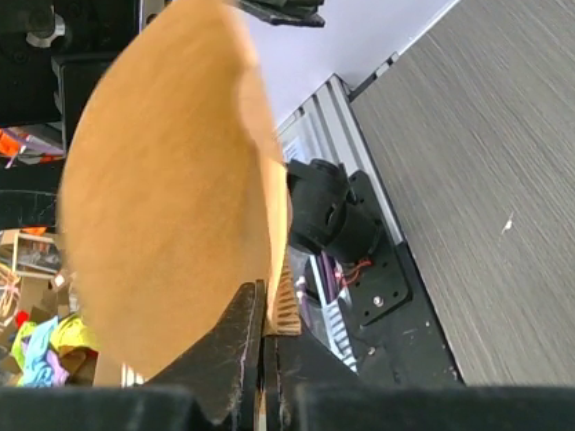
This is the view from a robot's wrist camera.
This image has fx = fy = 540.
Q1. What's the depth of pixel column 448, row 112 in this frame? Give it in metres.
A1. I'd say 0.620m.

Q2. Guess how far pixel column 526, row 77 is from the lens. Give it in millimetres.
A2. Close to 559mm.

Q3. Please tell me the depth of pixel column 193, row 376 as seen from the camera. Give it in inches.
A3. 3.2in, roughly.

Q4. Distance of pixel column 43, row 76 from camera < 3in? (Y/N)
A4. N

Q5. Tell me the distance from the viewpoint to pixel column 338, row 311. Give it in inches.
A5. I'd say 24.3in.

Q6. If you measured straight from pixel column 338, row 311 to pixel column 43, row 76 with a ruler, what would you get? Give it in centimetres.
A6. Around 46.6cm, point to point.

